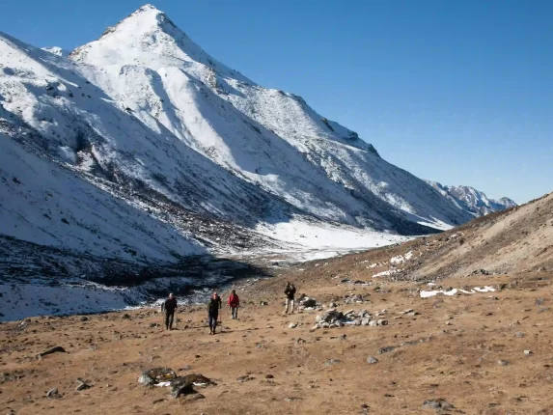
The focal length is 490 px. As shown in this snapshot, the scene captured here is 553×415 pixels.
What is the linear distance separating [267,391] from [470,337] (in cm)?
734

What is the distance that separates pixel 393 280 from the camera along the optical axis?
133 ft

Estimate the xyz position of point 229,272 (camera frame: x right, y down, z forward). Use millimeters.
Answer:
(-7203, 9994, 74860)

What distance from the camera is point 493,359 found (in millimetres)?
14431

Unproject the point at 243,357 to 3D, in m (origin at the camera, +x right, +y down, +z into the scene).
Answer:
(-1.28, 5.89, 19.14)

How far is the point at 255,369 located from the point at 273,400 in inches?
165

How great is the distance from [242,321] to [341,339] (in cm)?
942

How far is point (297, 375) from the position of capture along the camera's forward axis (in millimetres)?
16109

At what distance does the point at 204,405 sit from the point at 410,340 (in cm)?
793

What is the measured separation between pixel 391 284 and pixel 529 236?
13.6 m

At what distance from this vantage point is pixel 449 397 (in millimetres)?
12311

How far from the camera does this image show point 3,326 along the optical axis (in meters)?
34.4

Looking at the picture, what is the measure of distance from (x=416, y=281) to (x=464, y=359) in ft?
68.2

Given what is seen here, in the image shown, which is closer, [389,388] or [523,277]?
[389,388]

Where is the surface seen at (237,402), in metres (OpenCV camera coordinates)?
(-1.06, 5.43, 13.54)

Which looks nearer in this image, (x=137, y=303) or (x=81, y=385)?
(x=81, y=385)

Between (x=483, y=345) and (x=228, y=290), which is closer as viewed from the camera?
(x=483, y=345)

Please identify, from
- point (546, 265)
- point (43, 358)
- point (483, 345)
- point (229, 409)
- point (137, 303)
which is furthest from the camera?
point (137, 303)

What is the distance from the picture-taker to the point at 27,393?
18070 mm

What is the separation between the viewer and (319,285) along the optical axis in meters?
46.0

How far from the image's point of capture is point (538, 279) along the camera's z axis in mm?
24605

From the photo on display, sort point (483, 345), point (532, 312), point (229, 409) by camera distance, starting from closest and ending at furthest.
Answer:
point (229, 409)
point (483, 345)
point (532, 312)

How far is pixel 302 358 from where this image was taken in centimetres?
1800
